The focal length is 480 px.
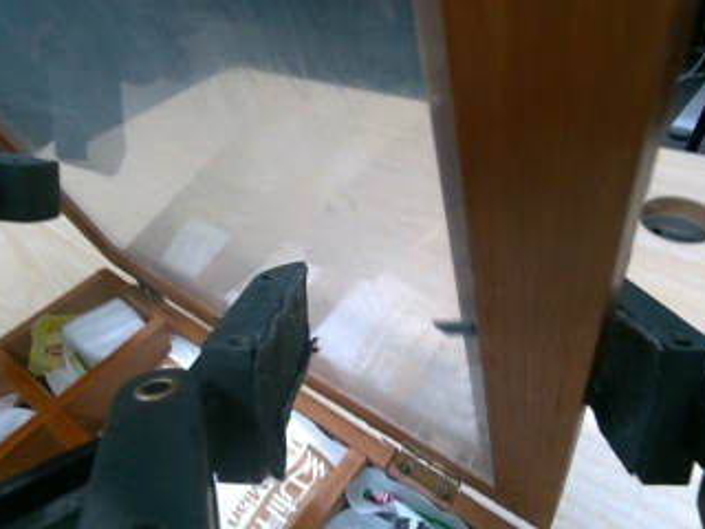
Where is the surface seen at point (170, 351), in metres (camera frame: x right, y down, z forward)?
(-0.089, 0.043, 0.245)

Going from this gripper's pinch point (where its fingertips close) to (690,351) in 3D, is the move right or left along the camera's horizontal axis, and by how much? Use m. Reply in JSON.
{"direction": "right", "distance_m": 0.029}

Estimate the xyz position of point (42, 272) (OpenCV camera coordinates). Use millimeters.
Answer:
(-231, 6, 377)

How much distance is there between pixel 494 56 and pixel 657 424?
5.8 cm

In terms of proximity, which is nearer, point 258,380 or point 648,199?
point 258,380

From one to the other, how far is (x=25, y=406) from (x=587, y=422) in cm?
26.3

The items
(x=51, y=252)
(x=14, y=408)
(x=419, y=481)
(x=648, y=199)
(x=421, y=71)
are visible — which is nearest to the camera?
(x=421, y=71)

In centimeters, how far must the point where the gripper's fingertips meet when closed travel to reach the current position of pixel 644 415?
5.3

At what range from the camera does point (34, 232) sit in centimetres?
41.8

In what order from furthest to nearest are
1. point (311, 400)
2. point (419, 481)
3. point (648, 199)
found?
point (648, 199), point (311, 400), point (419, 481)

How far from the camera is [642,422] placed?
6.8 centimetres

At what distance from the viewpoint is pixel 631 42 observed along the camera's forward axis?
0.03 m

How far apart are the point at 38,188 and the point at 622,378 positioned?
19.3cm

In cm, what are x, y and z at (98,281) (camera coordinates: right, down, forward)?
(-13.9, 0.9, 27.5)

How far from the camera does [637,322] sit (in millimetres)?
69

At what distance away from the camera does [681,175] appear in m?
0.33

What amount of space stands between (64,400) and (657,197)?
36.9 cm

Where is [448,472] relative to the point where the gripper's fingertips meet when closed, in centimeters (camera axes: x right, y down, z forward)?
(1.5, 6.5, 5.2)

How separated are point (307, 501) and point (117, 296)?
15.9 centimetres

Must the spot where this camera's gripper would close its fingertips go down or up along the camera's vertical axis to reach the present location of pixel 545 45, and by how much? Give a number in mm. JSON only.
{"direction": "up", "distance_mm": 24}

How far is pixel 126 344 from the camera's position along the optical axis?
23.5 centimetres

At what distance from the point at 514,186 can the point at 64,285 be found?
383mm

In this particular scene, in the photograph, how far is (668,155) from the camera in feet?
1.15

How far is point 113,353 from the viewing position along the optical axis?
23.2cm

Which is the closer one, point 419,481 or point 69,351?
point 419,481

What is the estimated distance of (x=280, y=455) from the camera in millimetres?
80

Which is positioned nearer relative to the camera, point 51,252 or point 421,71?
point 421,71
